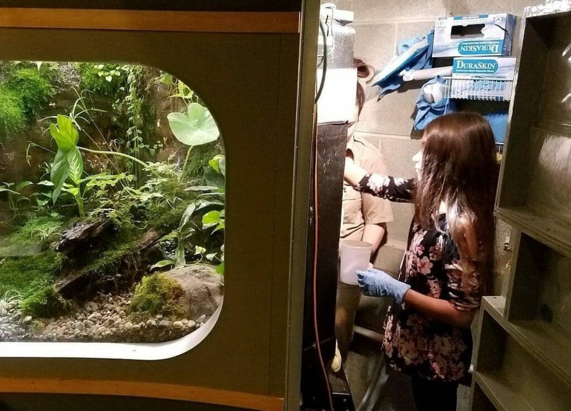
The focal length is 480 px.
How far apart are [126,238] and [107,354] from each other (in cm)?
26

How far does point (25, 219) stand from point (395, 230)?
1450 mm

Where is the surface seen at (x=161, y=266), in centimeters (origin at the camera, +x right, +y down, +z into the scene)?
(-26, 13, 101)

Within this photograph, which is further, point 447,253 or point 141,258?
point 447,253

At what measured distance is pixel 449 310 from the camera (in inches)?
57.7

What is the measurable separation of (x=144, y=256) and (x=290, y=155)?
0.44 metres

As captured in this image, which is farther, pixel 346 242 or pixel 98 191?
pixel 346 242

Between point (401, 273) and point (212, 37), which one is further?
point (401, 273)

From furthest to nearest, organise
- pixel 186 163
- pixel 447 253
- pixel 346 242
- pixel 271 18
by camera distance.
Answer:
pixel 346 242 > pixel 447 253 > pixel 186 163 > pixel 271 18

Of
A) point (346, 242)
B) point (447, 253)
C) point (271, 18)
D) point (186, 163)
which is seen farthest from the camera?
point (346, 242)

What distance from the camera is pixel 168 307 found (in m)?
0.98

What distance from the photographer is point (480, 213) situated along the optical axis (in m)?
1.48

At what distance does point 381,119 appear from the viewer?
6.54 feet

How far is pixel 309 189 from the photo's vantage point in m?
0.79

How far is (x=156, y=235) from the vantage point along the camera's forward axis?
3.36 feet

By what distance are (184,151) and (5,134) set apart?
372mm

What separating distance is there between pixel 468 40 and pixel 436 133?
0.41m

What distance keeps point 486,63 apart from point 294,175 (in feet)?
3.80

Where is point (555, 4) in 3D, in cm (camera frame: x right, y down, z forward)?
(44, -33, 79)

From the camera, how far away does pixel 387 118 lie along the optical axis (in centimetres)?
197

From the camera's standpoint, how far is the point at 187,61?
0.77m

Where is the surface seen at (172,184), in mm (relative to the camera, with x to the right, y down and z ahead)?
(-232, -43, 981)

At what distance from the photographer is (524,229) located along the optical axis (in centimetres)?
85
